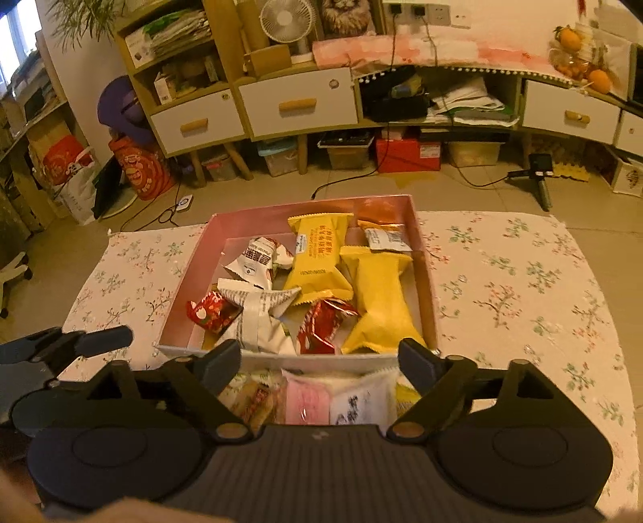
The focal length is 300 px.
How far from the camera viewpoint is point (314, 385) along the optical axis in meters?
0.227

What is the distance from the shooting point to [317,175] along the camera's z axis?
3.549 ft

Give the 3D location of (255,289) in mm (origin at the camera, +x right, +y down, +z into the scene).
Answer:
(-59, 14, 273)

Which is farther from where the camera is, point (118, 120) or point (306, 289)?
point (118, 120)

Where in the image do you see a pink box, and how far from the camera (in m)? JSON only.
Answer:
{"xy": [193, 258], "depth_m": 0.326}

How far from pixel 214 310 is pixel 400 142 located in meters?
0.889

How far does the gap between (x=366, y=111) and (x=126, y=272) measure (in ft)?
2.718

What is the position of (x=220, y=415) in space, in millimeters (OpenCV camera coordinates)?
(-23, 33, 61)

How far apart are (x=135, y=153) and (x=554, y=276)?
1461mm

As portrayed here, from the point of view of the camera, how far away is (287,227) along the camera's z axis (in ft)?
1.252

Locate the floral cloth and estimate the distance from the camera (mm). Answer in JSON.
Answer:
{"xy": [523, 290], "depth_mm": 269}

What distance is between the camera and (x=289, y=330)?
11.30 inches

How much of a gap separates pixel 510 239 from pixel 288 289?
27.6cm

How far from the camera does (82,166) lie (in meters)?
1.112

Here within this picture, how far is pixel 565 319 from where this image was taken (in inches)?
9.19

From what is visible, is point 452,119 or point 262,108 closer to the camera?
point 452,119

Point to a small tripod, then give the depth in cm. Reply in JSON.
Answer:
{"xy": [541, 177], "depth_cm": 73.7}

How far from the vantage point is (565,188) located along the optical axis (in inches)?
32.05

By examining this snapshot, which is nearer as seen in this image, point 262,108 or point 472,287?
point 472,287

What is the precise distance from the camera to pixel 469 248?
0.319 m
